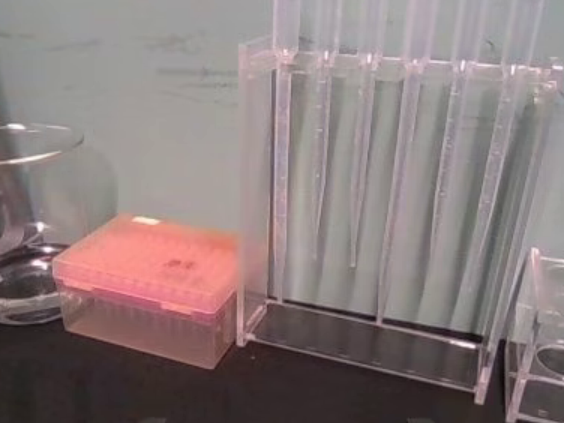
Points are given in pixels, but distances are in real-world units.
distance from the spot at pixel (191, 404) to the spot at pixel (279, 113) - 18.3cm.
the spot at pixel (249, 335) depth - 38.2cm.
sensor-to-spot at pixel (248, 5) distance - 36.5cm.
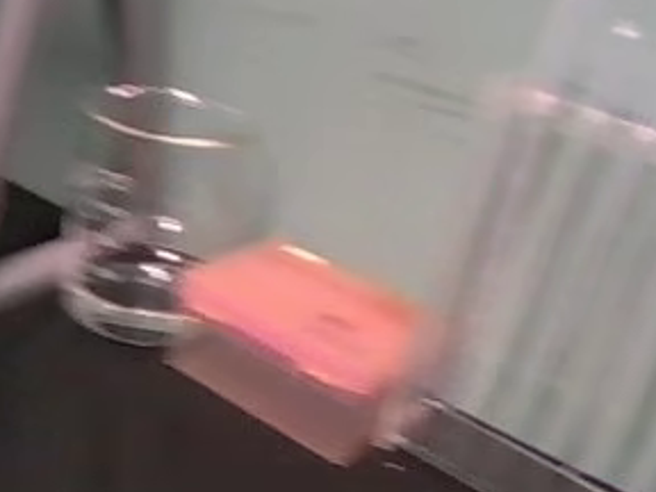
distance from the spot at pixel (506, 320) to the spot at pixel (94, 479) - 21.5cm.
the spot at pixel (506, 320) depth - 45.6cm.
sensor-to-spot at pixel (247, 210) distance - 53.4cm.
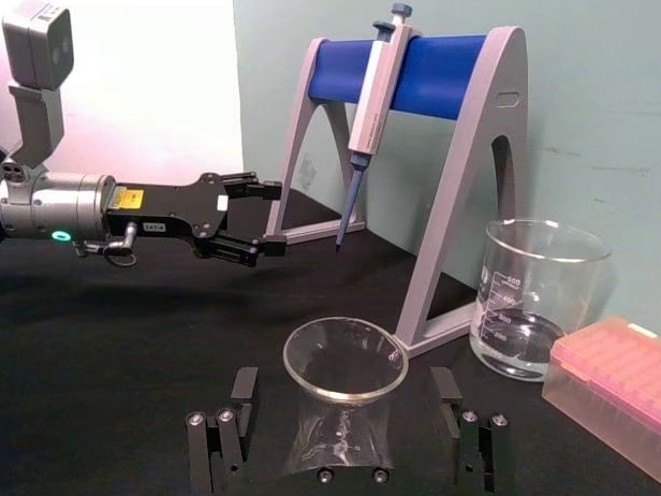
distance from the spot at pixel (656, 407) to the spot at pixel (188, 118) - 101.5cm.
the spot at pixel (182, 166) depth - 105.4cm.
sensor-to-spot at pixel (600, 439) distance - 30.4cm.
